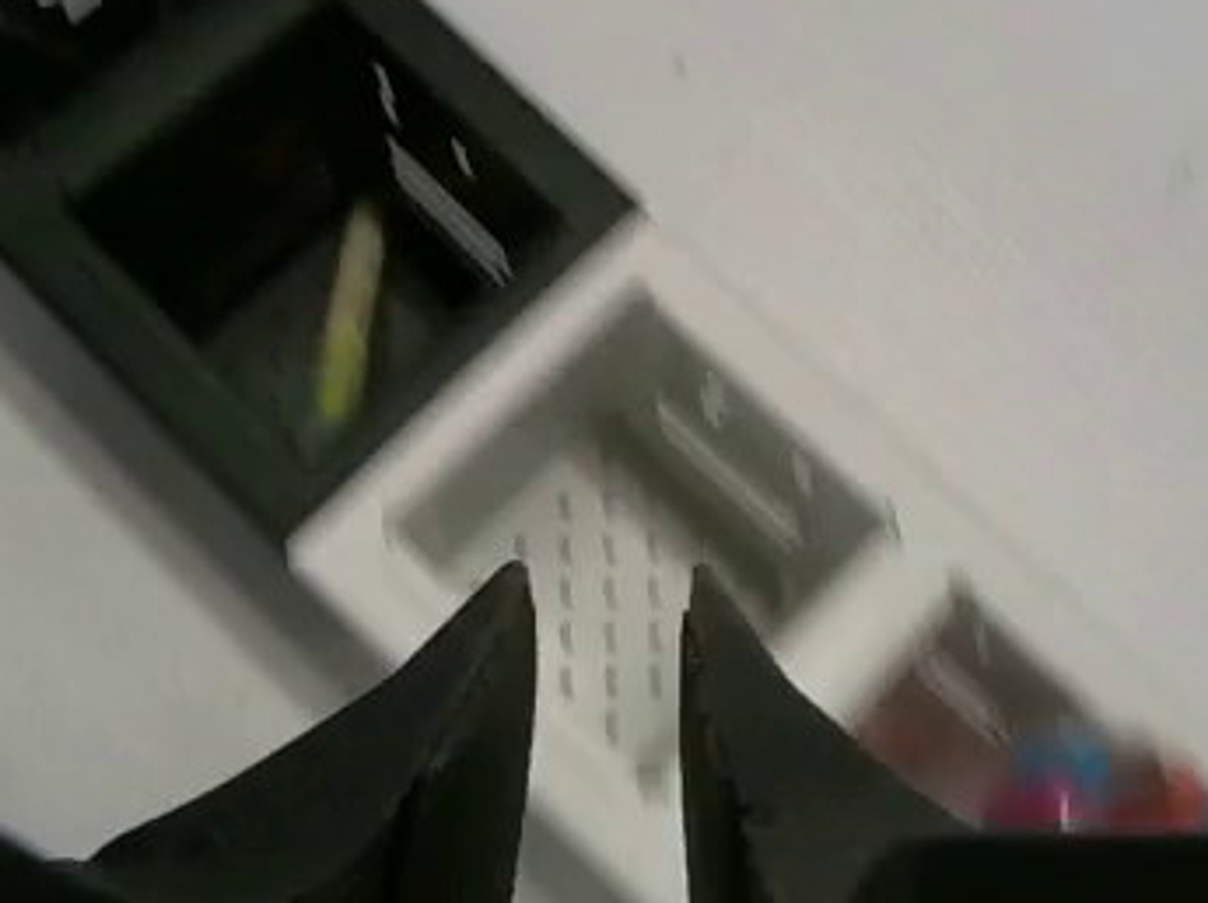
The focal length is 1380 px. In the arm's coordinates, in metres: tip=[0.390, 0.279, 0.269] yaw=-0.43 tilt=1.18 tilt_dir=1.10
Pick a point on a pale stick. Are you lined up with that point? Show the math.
Pale stick: pixel (351, 320)
Going straight down, the gripper lands at: (572, 715)
Offset right in the image ≈ -0.061 m
Offset up in the image ≈ 0.114 m
Image right, in the arm's axes = (cos(yaw), sin(yaw)) = (cos(-0.43), sin(-0.43)) = (0.909, -0.417)
Image up, in the arm's axes = (-sin(yaw), cos(yaw)) = (0.417, 0.909)
Move = offset right × image right + offset up × image up = -0.061 × (0.909, -0.417) + 0.114 × (0.417, 0.909) = (-0.008, 0.129) m
Target = tip + move = (0.390, 0.279) + (-0.008, 0.129) = (0.382, 0.408) m
Distance to move = √((-0.008)² + 0.129²) = 0.129 m
Lined up (within 0.02 m)? 0.129 ≥ 0.02, so no
